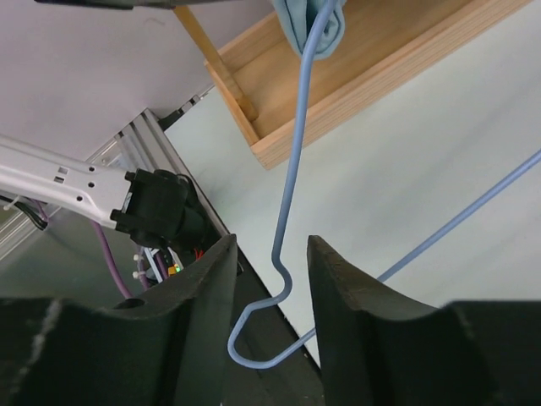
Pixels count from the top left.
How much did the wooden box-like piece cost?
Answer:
I can't tell its price from the photo.
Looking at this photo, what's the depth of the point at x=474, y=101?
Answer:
0.425m
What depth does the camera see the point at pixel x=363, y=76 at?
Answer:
0.443m
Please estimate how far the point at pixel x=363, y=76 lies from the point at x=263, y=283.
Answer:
0.307m
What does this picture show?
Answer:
It shows a close view past dark gripper fingers of a thin, bent blue piece, with a pale surface, a light wooden structure and another robotic arm behind it.
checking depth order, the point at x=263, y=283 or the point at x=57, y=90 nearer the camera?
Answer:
the point at x=263, y=283
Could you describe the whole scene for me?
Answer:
A pair of dark gripper fingers reaches in from the bottom of the view, with a bent, thin blue piece that looks like part of a hanger passing between them. Behind it are a pale flat surface and a light wooden box-like piece with a bluish cloth at the top. On the left there is a white and black mechanical arm with some cables near a metal frame.
